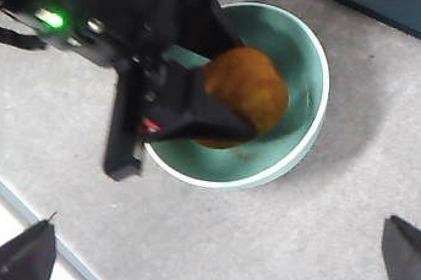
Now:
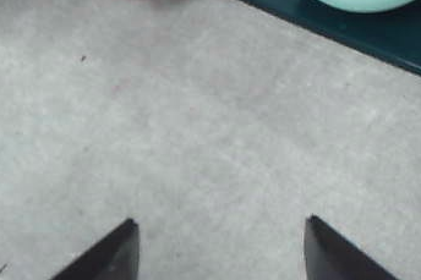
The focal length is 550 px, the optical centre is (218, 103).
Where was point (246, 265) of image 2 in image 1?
[269, 221]
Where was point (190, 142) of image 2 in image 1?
hidden
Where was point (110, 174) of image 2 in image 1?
hidden
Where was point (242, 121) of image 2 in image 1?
hidden
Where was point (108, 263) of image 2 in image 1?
on the gripper
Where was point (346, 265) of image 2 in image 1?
on the gripper
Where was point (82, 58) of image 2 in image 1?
hidden
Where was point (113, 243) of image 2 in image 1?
on the gripper
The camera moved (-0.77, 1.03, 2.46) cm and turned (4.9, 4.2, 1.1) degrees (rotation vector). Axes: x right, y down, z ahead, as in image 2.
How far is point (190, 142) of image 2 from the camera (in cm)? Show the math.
Same point in image 1: hidden, so can't triangulate
Depth by eye ≈ 36.0 cm
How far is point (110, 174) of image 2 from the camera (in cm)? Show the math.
Same point in image 1: hidden, so can't triangulate
Depth by eye ≈ 36.6 cm
